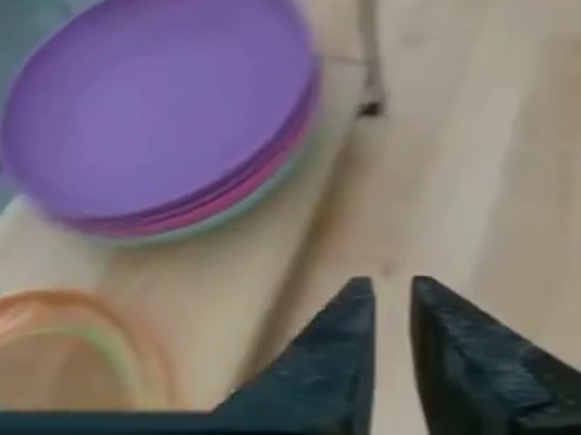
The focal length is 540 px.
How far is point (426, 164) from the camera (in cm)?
37.7
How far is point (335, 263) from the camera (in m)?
0.343
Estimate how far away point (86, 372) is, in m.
0.272
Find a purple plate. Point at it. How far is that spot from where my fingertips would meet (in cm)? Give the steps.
Where the fingertips would meet: at (392, 309), depth ~ 11.0 cm
Purple plate: at (158, 91), depth ~ 33.8 cm
Forward = object depth - fingertip depth = 33.8 - 11.0 = 22.8 cm
Right of the fingertips ~ -12.5 cm
Down from the fingertips ~ -9.6 cm
Straight-line distance = sqrt(forward**2 + right**2 + down**2) = sqrt(22.8**2 + (-12.5)**2 + (-9.6)**2) = 27.7 cm
